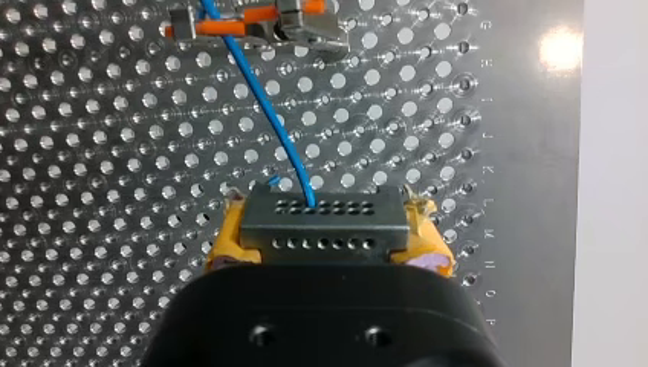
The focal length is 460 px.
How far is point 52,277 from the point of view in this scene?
34.2 centimetres

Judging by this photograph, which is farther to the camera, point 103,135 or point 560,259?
point 103,135

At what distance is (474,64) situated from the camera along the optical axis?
0.854 feet

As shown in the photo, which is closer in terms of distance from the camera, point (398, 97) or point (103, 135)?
point (398, 97)

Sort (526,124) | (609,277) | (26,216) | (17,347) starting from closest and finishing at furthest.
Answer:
(526,124) < (609,277) < (26,216) < (17,347)

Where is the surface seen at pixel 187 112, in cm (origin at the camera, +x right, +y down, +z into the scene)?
(-8.6, -4.9, 29.2)

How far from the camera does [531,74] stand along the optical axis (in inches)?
10.12

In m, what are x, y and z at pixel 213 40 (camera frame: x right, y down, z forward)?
(-0.066, -0.090, 0.277)

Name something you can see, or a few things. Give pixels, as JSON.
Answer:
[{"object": "grey connector", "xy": [321, 214]}, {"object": "blue cable", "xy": [262, 92]}]

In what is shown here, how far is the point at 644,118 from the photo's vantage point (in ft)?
0.85

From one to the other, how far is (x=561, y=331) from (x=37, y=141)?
0.37 metres

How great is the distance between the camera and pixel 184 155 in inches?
11.82

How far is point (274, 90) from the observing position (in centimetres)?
27.9

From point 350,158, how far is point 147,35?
0.15 m

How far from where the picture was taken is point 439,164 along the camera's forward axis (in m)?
0.28

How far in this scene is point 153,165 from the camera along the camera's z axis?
30.5 cm

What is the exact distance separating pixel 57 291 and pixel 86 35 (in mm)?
189

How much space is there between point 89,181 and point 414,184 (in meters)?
0.22
